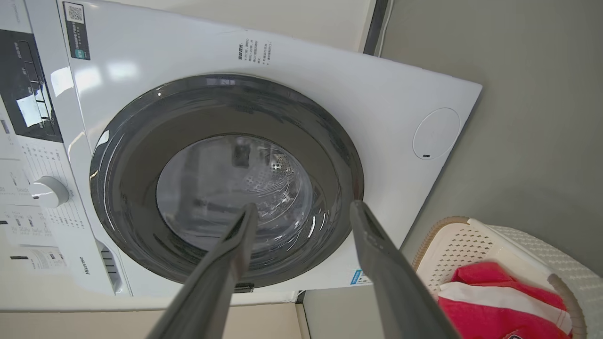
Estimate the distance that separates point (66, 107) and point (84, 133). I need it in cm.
4.2 cm
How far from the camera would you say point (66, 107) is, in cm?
31.4 cm
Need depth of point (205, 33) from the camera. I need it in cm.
30.3 cm
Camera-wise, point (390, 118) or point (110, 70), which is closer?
point (110, 70)
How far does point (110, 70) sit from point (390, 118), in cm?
42.5 cm
